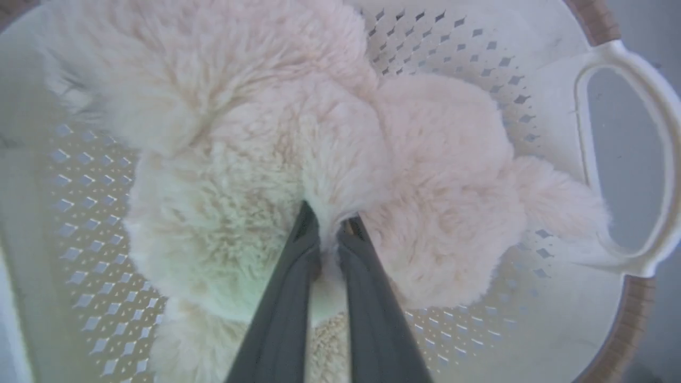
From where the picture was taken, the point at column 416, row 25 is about 15.5 centimeters away.
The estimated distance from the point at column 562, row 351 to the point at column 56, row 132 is 28.9 centimeters.
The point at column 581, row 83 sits 12.9 centimeters from the camera.
